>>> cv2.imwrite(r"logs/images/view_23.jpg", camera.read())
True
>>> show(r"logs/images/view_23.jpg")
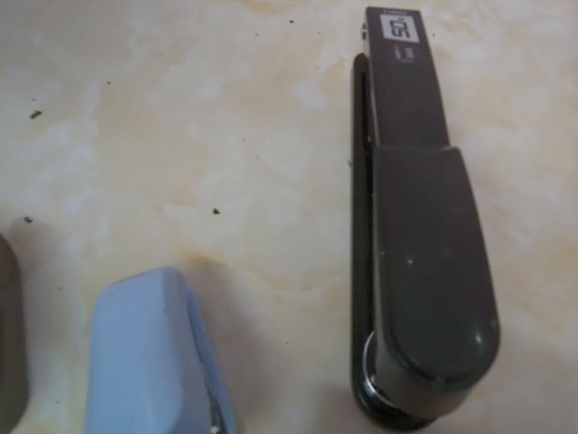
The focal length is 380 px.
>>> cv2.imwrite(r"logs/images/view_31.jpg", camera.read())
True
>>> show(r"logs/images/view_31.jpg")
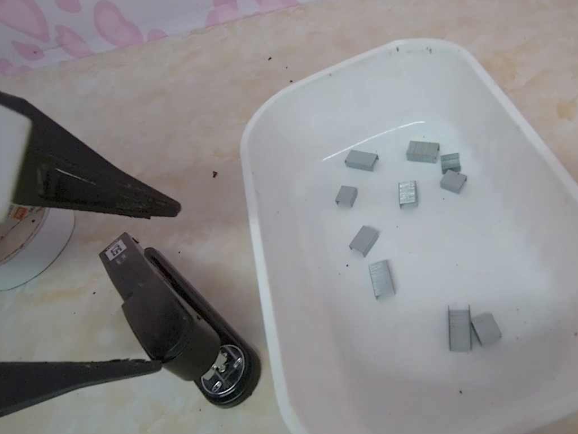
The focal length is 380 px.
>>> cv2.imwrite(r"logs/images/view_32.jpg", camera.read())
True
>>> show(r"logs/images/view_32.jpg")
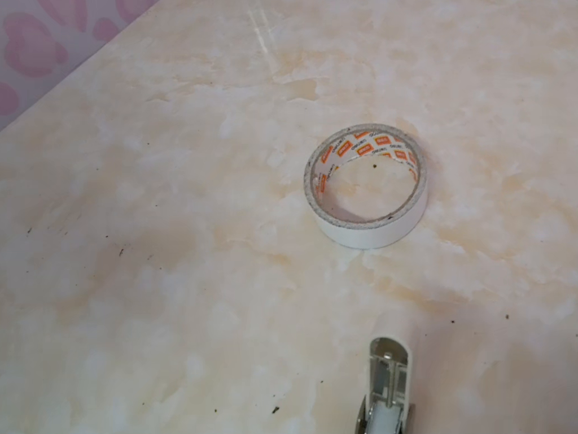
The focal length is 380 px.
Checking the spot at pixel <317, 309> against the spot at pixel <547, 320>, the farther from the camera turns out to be the spot at pixel <317, 309>.
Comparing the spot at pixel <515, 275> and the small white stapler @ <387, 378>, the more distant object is the spot at pixel <515, 275>.
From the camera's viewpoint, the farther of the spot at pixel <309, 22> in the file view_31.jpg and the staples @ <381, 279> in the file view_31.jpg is the spot at pixel <309, 22> in the file view_31.jpg.
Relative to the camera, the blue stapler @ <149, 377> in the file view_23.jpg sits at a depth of four inches.
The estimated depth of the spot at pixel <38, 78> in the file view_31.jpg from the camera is twenty-five inches.
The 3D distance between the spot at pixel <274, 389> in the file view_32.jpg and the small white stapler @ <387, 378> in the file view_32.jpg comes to three inches.
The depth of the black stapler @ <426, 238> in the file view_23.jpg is four inches.
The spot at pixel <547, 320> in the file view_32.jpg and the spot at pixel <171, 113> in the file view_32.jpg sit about fifteen inches from each other.
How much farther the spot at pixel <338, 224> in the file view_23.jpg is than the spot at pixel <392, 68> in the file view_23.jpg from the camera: one inch.
